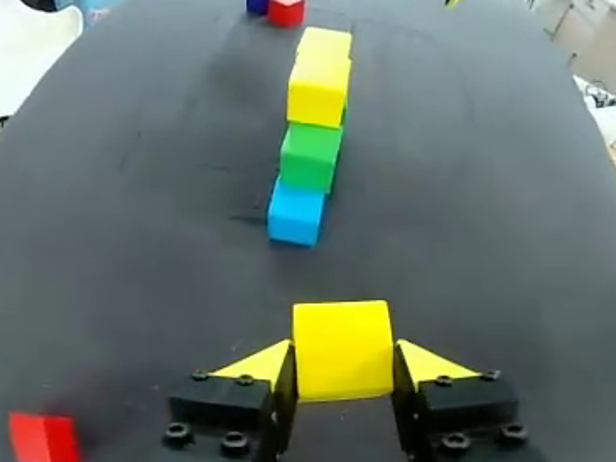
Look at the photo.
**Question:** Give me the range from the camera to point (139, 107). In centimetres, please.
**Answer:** Point (139, 107) sits about 28.0 cm away.

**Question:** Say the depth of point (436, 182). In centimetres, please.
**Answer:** About 26.3 cm from the camera.

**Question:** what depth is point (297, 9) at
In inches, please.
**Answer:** Its depth is about 13.5 in.

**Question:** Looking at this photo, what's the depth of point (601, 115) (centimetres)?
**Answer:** That's 131.2 cm.

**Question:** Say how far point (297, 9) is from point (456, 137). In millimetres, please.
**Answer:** 228 mm or so.

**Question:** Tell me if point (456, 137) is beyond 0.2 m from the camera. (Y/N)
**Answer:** Y

